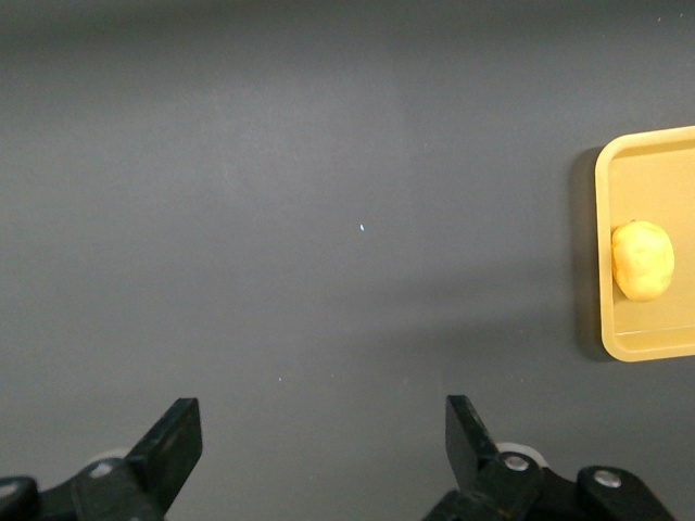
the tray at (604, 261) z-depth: 19 inches.
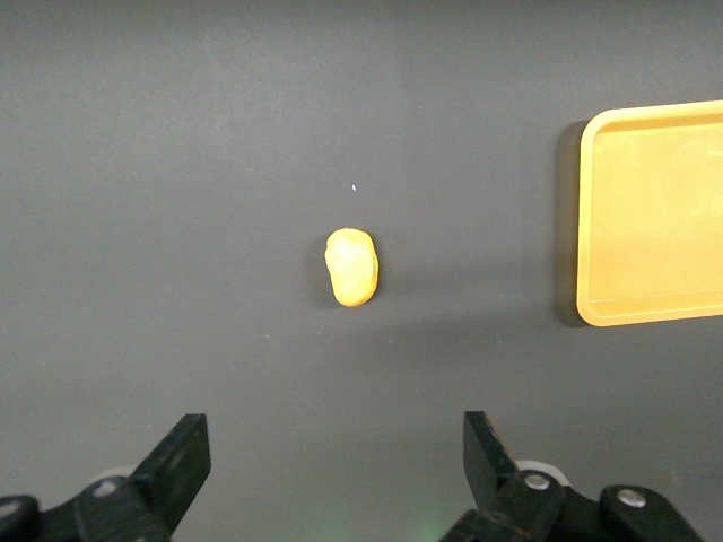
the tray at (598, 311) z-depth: 23 inches.
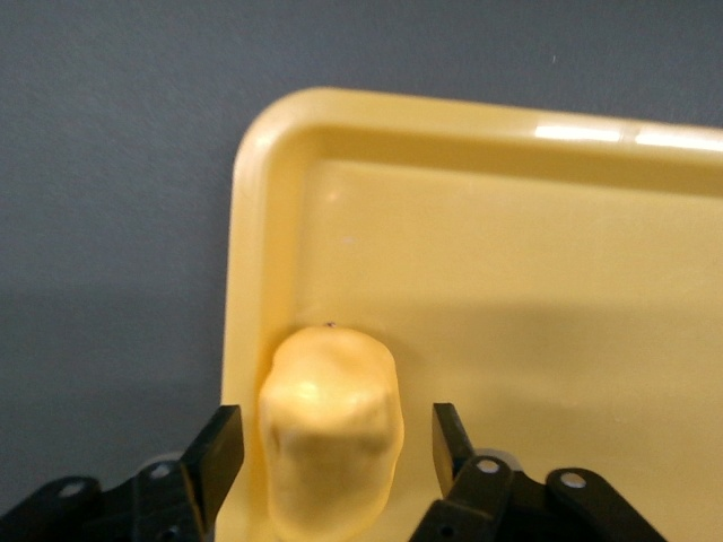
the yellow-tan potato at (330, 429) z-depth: 7 inches.
